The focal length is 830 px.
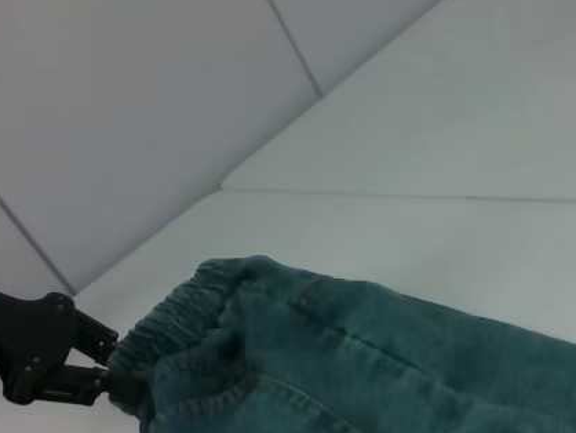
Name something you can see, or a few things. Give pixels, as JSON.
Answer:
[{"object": "waist", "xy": [190, 298]}]

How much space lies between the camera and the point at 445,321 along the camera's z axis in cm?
45.3

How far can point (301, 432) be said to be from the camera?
438mm

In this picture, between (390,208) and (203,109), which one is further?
(203,109)

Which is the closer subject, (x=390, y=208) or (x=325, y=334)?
(x=325, y=334)

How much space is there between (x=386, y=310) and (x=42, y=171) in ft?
1.43

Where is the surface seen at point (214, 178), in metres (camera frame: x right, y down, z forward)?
(-0.078, -0.040, 0.902)

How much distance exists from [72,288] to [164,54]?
0.25m

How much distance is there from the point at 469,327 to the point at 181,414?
0.18m

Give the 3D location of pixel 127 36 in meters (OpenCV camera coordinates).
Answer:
(-0.153, -0.171, 0.826)

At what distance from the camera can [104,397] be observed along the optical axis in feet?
2.08

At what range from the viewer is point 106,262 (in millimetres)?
853

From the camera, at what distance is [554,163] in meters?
0.57

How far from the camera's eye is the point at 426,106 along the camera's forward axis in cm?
78.4

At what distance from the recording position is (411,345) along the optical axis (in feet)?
1.47

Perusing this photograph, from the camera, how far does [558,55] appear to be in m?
0.72

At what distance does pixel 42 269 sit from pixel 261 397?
1.329ft

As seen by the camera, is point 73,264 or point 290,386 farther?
point 73,264
